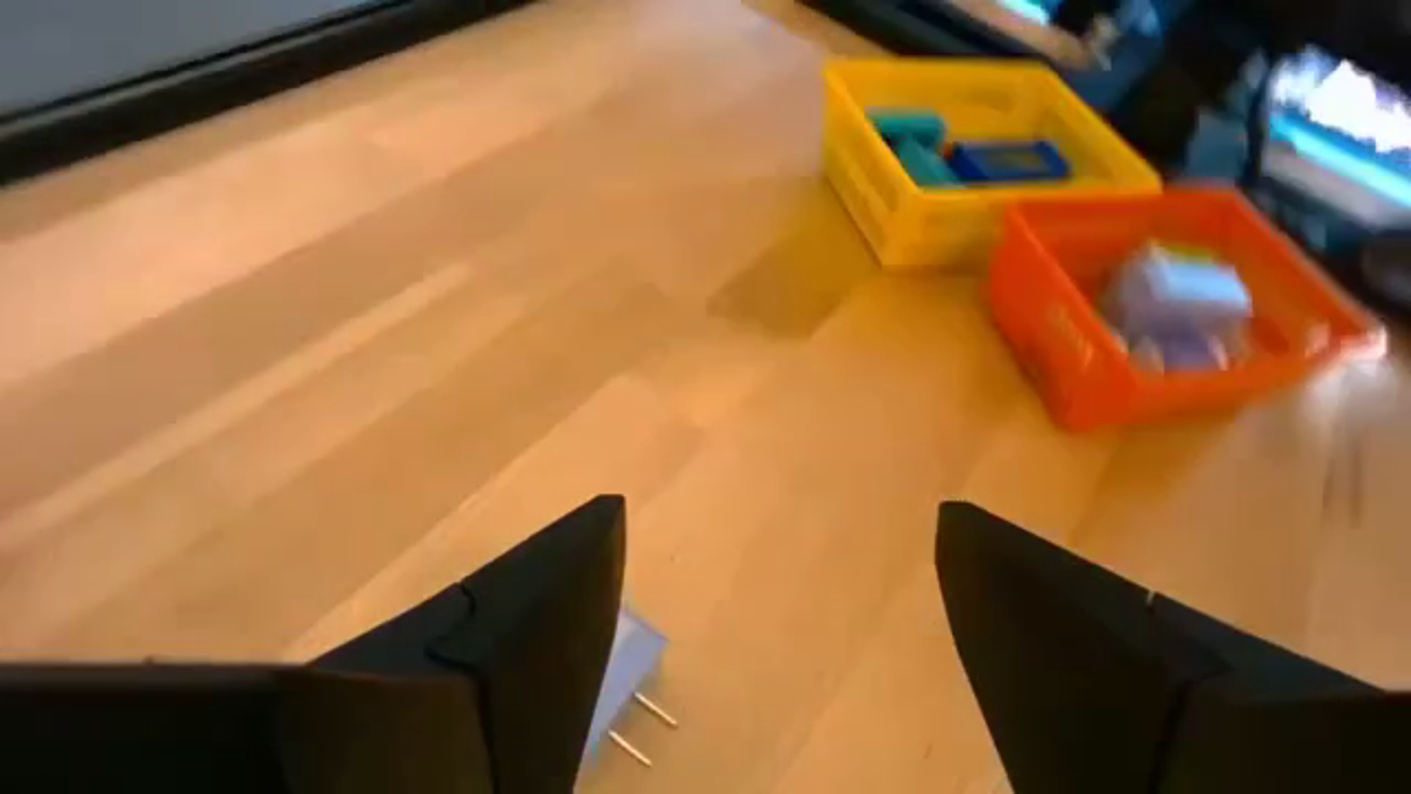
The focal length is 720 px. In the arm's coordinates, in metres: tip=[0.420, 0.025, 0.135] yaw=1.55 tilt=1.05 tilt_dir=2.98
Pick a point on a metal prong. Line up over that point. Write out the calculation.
Metal prong: pixel (673, 726)
Going straight down, the gripper lands at: (642, 750)
Error right in the image ≈ 0.010 m
Error up in the image ≈ 0.007 m
Image right, in the arm's axes = (cos(yaw), sin(yaw)) = (cos(1.55), sin(1.55)) = (0.021, 1.000)
Image up, in the arm's axes = (-sin(yaw), cos(yaw)) = (-1.000, 0.021)
Move = error right × image right + error up × image up = 0.010 × (0.021, 1.000) + 0.007 × (-1.000, 0.021) = (-0.007, 0.010) m
Goal = tip + move = (0.420, 0.025) + (-0.007, 0.010) = (0.413, 0.035) m
Length of the move = √((-0.007)² + 0.010²) = 0.012 m
Lined up before the move (within 0.02 m)? 0.012 < 0.02, so yes
